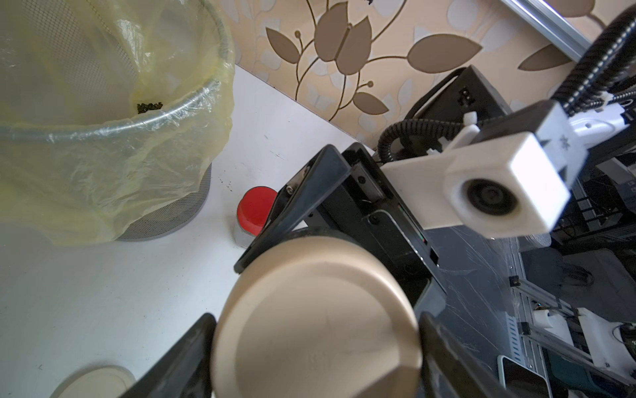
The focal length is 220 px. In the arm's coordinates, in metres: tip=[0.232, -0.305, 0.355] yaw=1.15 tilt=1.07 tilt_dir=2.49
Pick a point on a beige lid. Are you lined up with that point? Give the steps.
Beige lid: at (317, 320)
Spot straight below the gripper: (317, 324)
Offset right in the image ≈ -0.007 m
Offset up in the image ≈ 0.000 m
Image right, in the arm's axes = (cos(yaw), sin(yaw)) = (cos(1.15), sin(1.15)) = (0.408, 0.913)
Image up, in the arm's axes = (-sin(yaw), cos(yaw)) = (-0.913, 0.408)
Move = offset right × image right + offset up × image up = -0.007 × (0.408, 0.913) + 0.000 × (-0.913, 0.408) = (-0.003, -0.006) m
Target = tip + move = (0.232, -0.305) + (-0.003, -0.006) = (0.229, -0.311) m
Length of the move = √((-0.003)² + (-0.006)²) = 0.007 m
Lined up (within 0.02 m)? 0.007 < 0.02, so yes
